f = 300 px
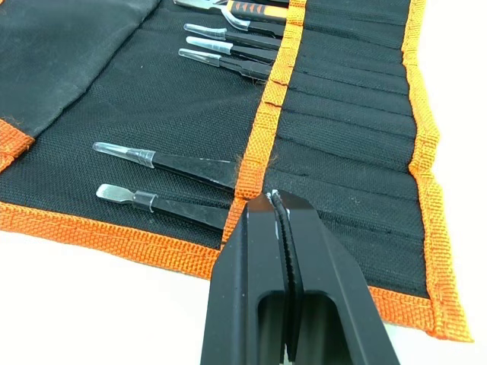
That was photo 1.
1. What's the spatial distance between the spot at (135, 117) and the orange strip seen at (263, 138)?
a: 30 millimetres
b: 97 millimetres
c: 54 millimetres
c
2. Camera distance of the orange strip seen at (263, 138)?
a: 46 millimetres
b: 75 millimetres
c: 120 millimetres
c
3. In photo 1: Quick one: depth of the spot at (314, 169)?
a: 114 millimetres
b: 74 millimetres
a
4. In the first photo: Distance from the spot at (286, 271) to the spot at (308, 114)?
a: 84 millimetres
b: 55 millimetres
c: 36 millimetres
a
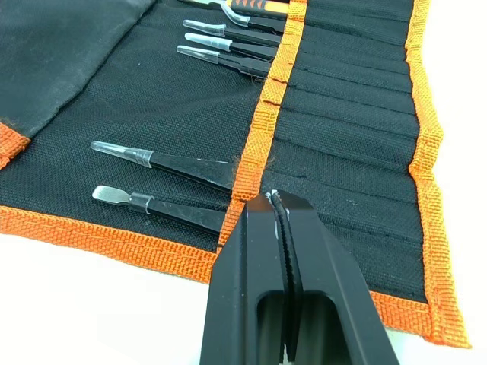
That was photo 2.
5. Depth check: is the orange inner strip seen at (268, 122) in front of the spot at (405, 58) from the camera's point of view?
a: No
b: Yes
b
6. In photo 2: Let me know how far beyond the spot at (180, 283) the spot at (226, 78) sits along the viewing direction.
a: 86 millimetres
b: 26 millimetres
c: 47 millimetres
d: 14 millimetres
c
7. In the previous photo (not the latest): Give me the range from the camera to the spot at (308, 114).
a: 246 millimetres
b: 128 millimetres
b
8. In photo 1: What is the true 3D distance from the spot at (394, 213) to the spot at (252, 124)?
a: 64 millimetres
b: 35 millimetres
a
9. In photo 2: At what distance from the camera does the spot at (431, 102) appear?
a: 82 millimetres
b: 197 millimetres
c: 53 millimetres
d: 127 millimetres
d
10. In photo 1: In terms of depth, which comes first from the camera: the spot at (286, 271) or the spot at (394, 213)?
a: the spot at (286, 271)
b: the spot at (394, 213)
a
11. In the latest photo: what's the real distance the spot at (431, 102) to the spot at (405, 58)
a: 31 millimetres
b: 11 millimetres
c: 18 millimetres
a
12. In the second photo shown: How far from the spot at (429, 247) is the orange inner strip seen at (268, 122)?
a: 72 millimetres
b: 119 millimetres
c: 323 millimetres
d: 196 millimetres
a
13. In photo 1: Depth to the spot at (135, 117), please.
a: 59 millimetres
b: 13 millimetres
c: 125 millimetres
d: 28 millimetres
c
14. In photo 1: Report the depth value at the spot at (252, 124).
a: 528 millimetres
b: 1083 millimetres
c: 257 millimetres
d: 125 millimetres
d
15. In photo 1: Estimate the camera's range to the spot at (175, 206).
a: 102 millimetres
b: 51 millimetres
a
